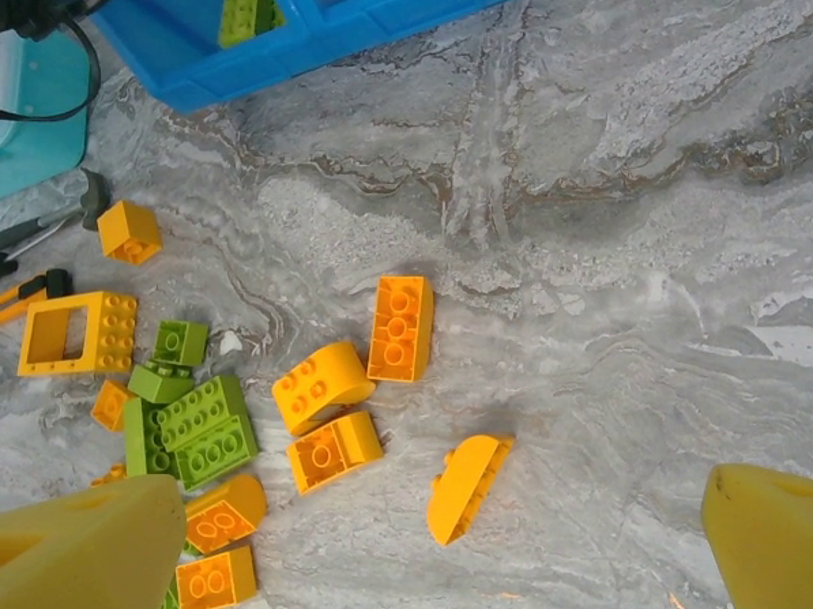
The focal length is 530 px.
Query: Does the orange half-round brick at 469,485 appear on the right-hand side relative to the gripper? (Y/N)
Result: Y
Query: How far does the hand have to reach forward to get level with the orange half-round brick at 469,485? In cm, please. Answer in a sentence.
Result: For the fingertips to be even with the orange half-round brick at 469,485, the arm must advance 13.9 centimeters.
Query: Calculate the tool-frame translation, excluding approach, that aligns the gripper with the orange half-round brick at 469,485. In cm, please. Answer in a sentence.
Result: To line the gripper up with the orange half-round brick at 469,485 in its own frame, it should move 1.6 centimeters to the right and 13.8 centimeters down.
